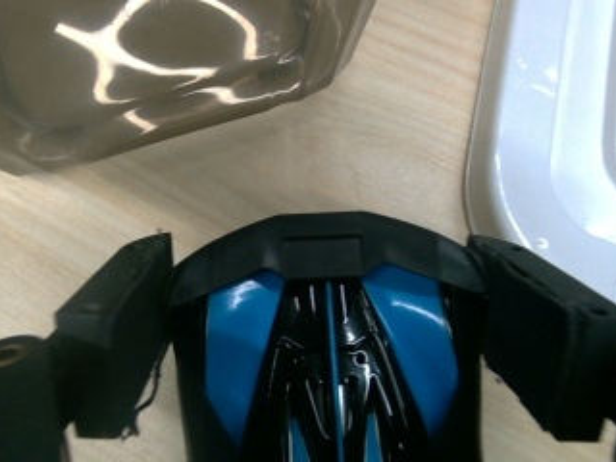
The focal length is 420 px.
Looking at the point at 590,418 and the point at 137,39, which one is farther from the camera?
the point at 137,39

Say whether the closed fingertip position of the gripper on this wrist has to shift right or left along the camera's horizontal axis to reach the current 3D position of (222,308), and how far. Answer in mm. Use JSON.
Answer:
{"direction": "left", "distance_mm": 17}

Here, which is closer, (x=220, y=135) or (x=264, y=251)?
(x=264, y=251)

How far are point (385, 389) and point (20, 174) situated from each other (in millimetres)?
122

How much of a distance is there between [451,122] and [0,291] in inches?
5.72

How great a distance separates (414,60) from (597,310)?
0.331ft

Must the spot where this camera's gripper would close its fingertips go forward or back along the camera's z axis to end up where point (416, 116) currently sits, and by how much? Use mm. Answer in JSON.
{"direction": "forward", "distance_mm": 23}

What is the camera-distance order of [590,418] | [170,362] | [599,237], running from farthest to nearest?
[599,237] → [170,362] → [590,418]

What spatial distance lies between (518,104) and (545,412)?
90mm

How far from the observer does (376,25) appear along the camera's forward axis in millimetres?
143

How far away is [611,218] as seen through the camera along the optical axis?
0.403 ft

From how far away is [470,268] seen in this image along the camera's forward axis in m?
0.083

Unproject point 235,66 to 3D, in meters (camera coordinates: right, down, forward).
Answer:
(-0.024, -0.054, 0.136)

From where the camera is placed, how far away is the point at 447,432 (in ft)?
0.252

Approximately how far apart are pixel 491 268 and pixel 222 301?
5.2cm

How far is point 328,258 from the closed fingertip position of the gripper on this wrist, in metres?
0.035

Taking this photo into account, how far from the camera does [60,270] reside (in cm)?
11.7

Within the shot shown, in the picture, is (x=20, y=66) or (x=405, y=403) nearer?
(x=405, y=403)

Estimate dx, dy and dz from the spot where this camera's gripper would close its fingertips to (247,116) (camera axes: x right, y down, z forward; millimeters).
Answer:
(-21, -43, 19)

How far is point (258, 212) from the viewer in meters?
0.125

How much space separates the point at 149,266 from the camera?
7.8 cm

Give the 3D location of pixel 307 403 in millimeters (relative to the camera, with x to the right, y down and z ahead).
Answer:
(0, 31, 76)

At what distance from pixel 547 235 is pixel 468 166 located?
0.030 metres

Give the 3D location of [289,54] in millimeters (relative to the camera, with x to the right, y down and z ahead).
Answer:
(-6, -58, 138)

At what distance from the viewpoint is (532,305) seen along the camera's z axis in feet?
0.240

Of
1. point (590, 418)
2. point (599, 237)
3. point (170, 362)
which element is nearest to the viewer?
point (590, 418)

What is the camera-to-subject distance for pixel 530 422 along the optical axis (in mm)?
106
